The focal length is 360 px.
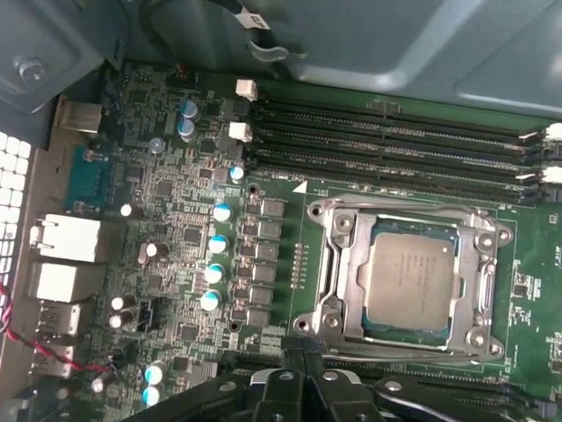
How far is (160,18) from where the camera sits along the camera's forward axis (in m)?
0.143

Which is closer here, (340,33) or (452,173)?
(340,33)

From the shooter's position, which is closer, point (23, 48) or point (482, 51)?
point (23, 48)

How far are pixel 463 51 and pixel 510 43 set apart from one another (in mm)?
16

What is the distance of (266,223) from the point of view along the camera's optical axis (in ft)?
0.557

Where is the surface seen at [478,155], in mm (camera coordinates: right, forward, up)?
(100, 180, 28)

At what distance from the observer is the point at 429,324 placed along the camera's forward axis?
0.168m

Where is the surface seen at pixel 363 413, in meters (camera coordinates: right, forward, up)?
(0.021, 0.089, -0.051)

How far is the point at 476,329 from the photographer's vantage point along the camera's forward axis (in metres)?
0.169

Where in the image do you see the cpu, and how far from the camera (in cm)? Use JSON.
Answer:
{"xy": [410, 277], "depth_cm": 16.9}

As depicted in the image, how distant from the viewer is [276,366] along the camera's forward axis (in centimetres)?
16.8

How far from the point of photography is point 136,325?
0.160 m

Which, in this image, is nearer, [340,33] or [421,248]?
[340,33]

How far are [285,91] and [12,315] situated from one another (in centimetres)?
15.4

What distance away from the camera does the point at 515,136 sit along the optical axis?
0.181m

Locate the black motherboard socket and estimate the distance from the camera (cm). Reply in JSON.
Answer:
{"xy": [330, 264], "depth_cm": 17.2}

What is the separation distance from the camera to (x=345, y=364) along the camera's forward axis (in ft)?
0.551

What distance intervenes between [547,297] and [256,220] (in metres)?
0.152

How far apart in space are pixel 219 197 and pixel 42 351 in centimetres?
10.0
